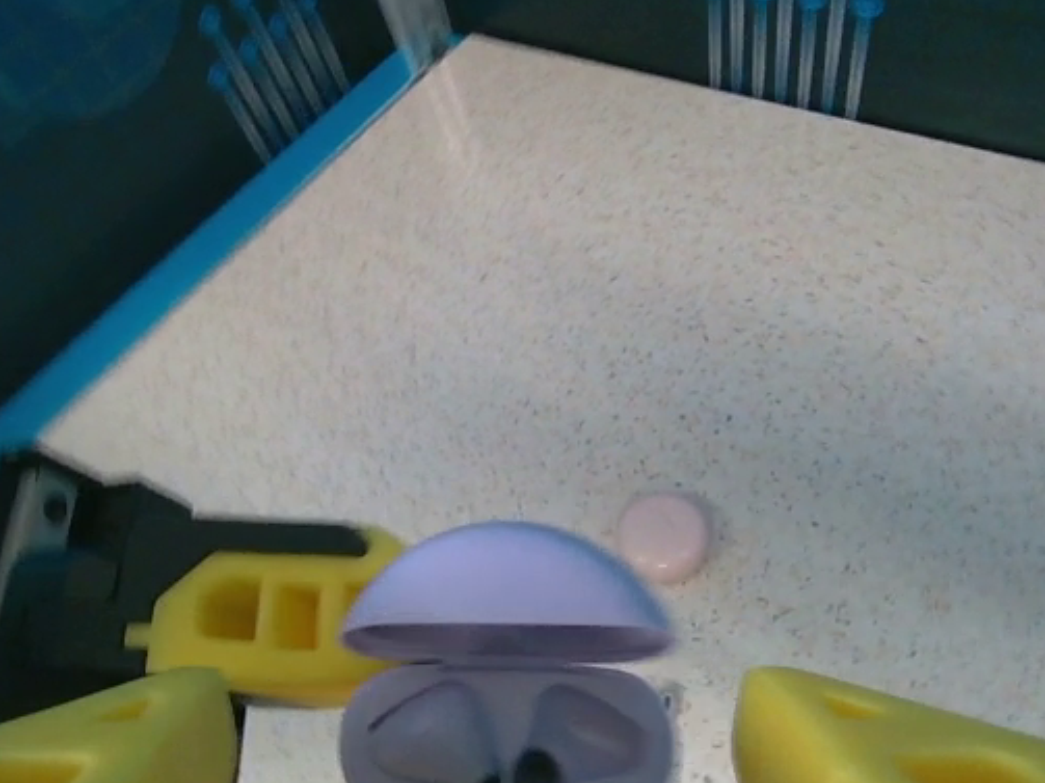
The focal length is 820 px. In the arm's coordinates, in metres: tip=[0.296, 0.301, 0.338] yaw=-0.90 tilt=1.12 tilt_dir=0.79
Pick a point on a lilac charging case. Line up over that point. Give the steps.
Lilac charging case: at (507, 742)
Where the gripper would land: (522, 756)
Gap right in the image ≈ -0.001 m
Gap up in the image ≈ 0.002 m
Image right, in the arm's axes = (cos(yaw), sin(yaw)) = (cos(-0.90), sin(-0.90)) = (0.622, -0.783)
Image up, in the arm's axes = (-sin(yaw), cos(yaw)) = (0.783, 0.622)
Move = gap right × image right + gap up × image up = -0.001 × (0.622, -0.783) + 0.002 × (0.783, 0.622) = (0.001, 0.002) m
Target = tip + move = (0.296, 0.301) + (0.001, 0.002) = (0.297, 0.303) m
Distance to move = √(0.001² + 0.002²) = 0.002 m
Lined up to begin with (within 0.02 m)? 0.002 < 0.02, so yes
